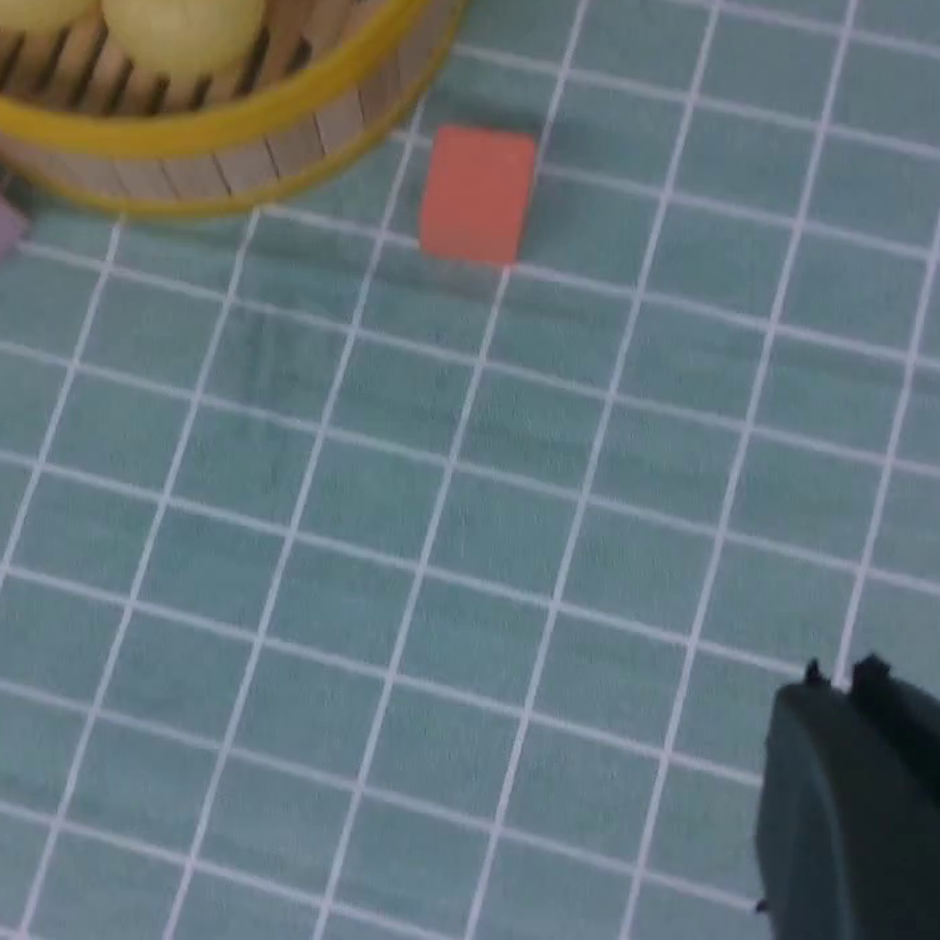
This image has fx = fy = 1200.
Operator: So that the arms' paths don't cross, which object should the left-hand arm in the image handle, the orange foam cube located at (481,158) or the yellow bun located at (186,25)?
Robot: the yellow bun
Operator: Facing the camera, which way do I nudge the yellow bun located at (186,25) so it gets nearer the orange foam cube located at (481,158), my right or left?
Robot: left
